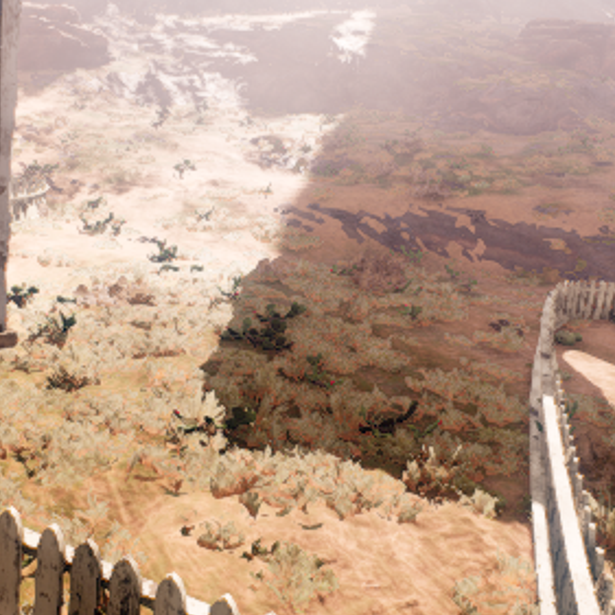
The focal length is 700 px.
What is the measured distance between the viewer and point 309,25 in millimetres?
47817

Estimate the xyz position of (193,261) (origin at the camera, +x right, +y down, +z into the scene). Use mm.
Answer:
(-2851, -1201, 17347)

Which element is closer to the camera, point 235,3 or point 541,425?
point 541,425

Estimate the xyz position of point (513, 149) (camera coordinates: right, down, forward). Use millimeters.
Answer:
(9194, -7164, 31212)

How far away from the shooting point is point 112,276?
48.9 ft

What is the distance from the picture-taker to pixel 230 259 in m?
18.3

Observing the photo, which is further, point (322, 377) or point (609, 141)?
point (609, 141)

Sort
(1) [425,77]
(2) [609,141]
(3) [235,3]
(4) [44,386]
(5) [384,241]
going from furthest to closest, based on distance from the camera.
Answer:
(3) [235,3], (1) [425,77], (2) [609,141], (5) [384,241], (4) [44,386]

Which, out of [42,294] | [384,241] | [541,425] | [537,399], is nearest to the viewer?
[541,425]

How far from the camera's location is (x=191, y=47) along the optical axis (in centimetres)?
4629

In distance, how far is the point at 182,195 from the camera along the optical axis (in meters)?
24.0

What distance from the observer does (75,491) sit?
6.04 metres

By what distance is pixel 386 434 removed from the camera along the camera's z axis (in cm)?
746

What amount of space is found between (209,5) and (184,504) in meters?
56.0

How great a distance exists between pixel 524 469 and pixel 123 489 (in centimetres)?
409

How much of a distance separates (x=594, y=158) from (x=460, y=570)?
26146mm

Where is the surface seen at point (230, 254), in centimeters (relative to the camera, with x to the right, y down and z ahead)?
(-210, -149, 1894)

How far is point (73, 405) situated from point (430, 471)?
13.0ft

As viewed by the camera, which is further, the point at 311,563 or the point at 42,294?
the point at 42,294

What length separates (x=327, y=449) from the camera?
7216 millimetres

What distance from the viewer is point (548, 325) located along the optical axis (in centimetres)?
1046

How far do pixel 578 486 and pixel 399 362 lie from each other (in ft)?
18.2

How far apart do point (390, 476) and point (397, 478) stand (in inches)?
2.6
